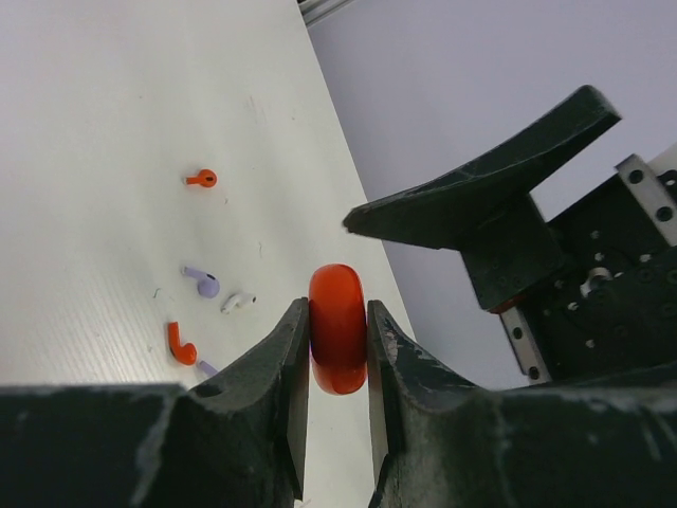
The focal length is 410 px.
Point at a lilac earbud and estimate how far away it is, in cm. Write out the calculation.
Pixel: (207, 285)
Edge pixels: (193, 267), (215, 296)
Size in pixels = sqrt((215 - 193)^2 + (296 - 267)^2) = 36 px
True size ≈ 2.8 cm
Depth = focal length * true size / size in pixels = 410 * 2.8 / 36 = 31.9 cm
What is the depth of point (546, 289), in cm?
19.9
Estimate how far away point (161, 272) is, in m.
0.291
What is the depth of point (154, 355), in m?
0.268
